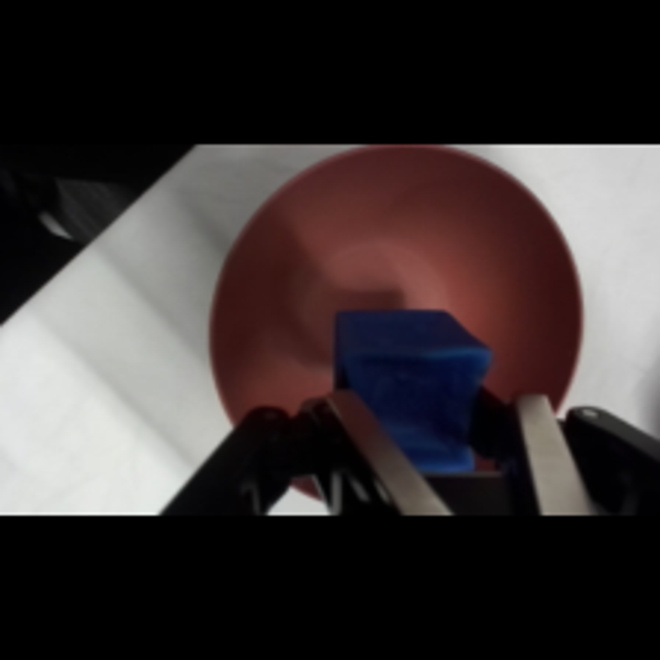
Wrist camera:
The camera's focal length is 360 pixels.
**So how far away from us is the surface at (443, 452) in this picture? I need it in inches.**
5.1 in

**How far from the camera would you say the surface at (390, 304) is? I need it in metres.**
0.218 m

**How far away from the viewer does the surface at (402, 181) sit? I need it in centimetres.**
16.9 cm

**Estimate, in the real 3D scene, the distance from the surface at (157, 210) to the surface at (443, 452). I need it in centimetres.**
19.4 cm

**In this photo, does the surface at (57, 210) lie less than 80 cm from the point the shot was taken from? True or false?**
false

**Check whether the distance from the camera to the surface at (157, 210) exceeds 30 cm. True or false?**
false

